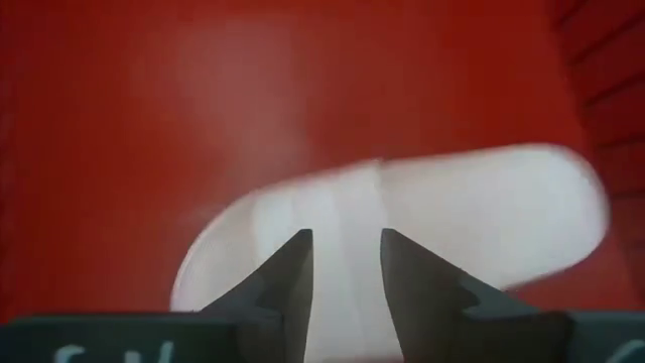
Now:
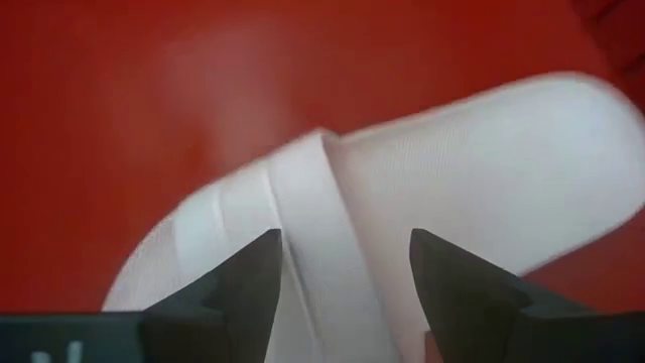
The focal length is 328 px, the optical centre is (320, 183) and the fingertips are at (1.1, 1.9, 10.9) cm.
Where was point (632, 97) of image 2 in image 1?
[593, 165]
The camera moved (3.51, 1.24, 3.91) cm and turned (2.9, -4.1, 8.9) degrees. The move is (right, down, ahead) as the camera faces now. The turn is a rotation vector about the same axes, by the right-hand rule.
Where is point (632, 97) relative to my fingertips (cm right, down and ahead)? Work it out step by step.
Match in image 1: (593, 165)
Lens distortion: small
Without the rotation = (593, 165) rotated by (-2.9, 4.1, -8.9) degrees = (628, 135)
Disparity in y = 135 - 97 = 38 px
Pixels from centre = 135 - 183 = -48 px
Depth = (focal length * move down - pixels from centre * move ahead) / disparity = (328 * 1.24 - (-48) * 3.91) / 38 = (406.72 - (-187.68)) / 38 = 594.4 / 38 = 15.6 cm
Right of the camera: about 15.1 cm
Down from the camera: about -4.2 cm
From the fingertips = (right, down, depth) - fingertips = (15.1, -4.2, 15.6) - (1.1, 1.9, 10.9) = (14.0, -6.1, 4.7) cm
Would closing now pinch that exact spot? no
